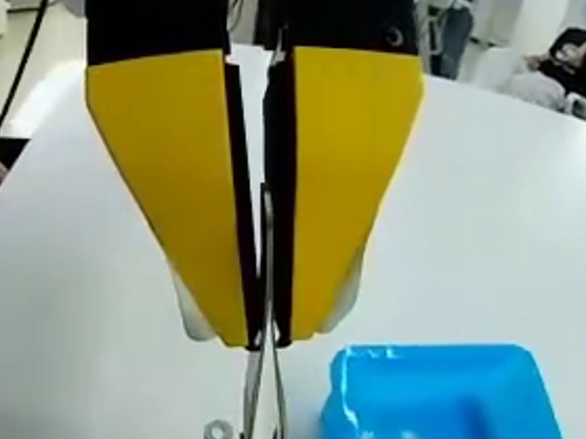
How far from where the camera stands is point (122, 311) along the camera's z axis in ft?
0.84

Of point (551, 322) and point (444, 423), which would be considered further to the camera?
point (551, 322)

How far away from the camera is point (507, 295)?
0.33 meters

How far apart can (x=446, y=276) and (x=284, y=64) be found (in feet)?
1.00

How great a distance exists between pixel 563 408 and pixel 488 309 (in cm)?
9.8

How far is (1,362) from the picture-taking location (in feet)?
0.68

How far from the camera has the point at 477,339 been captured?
291 millimetres

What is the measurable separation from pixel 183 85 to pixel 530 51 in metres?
4.36

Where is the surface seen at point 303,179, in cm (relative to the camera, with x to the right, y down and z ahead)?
(0.2, -0.6, 6.6)

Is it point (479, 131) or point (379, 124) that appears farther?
point (479, 131)

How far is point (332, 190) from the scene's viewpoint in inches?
2.62

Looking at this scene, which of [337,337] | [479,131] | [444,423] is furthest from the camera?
[479,131]

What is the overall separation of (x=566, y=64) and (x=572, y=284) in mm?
2025

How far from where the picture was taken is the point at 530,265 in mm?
367

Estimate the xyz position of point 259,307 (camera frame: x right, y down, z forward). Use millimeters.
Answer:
(-6, 14, 72)

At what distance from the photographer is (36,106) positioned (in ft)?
6.17

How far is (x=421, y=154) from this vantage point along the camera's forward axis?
48.1cm
